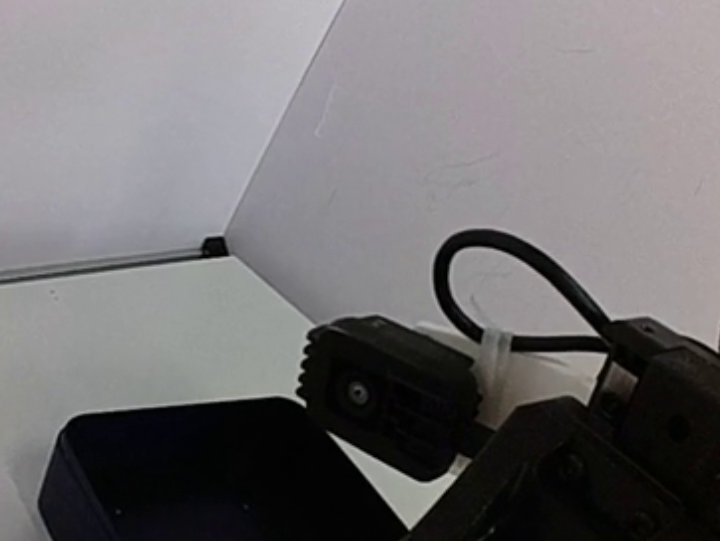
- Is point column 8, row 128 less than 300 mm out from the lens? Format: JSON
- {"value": false}
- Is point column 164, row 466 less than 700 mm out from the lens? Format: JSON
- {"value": true}
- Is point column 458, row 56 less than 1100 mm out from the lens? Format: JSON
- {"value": true}
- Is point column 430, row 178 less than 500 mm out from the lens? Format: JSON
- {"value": false}
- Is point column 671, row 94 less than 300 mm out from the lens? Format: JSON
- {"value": false}
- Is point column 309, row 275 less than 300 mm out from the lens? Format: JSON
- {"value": false}
